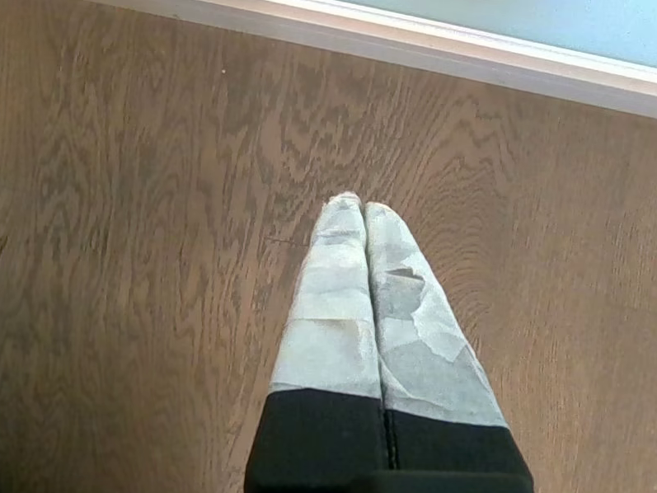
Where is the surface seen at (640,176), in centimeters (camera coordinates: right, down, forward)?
(38.0, -8.5, 65.5)

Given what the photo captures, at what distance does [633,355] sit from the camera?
657mm

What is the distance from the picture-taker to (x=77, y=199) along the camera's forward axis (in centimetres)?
59.4

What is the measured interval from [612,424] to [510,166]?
338 mm

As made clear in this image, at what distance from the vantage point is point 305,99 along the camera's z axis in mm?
615

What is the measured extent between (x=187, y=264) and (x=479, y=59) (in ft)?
1.293

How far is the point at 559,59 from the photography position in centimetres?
55.5

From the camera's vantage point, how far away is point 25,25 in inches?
23.23

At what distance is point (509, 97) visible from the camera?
2.089 ft

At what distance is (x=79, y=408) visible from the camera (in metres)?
0.591

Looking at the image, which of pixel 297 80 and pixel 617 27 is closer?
pixel 617 27

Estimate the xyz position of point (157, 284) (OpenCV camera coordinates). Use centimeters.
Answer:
(-19.6, 4.3, 60.0)

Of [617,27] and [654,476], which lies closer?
[617,27]

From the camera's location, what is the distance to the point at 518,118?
25.13 inches

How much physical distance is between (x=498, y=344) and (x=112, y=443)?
0.462m

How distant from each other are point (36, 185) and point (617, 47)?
629 mm

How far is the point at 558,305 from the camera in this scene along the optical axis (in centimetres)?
64.7

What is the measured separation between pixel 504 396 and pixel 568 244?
0.650 feet

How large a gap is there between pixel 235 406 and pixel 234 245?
0.184 meters

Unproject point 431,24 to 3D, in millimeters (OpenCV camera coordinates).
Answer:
(103, -224, 536)
